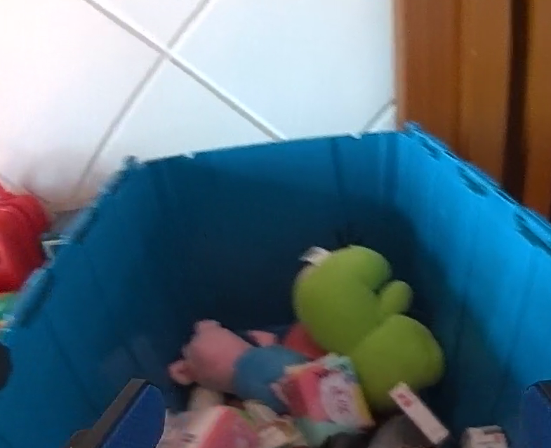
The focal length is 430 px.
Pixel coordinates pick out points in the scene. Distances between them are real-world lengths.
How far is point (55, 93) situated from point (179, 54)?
27.7 centimetres

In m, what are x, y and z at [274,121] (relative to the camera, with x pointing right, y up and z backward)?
(-0.006, 0.207, -0.867)

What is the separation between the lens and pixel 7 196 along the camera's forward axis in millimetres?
744

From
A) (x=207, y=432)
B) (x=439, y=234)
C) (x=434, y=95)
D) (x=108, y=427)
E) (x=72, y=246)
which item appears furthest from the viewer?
(x=434, y=95)

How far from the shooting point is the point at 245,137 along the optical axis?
0.88m

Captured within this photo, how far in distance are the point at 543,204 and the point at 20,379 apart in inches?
38.19

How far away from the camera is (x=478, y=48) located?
68.5 centimetres

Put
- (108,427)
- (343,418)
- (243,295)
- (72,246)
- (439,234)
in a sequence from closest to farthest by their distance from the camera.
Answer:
(108,427) < (72,246) < (343,418) < (439,234) < (243,295)

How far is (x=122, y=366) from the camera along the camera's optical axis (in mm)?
389

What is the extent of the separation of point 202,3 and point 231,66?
0.14 meters

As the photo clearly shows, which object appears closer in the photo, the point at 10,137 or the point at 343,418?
the point at 343,418

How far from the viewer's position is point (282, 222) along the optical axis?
626mm

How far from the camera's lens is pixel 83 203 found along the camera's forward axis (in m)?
0.90

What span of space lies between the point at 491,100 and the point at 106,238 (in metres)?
0.70

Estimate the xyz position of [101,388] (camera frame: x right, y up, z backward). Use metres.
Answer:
(-0.155, -0.137, -0.335)

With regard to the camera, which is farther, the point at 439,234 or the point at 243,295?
the point at 243,295

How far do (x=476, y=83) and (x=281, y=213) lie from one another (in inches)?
17.59

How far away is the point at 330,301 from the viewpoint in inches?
19.46

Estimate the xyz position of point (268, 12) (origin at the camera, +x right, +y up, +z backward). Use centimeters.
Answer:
(-2.6, 41.0, -77.6)

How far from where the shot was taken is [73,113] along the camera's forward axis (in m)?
0.82

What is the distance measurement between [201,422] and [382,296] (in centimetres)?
27.7

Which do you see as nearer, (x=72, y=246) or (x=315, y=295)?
(x=72, y=246)

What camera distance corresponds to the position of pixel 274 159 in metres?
0.60
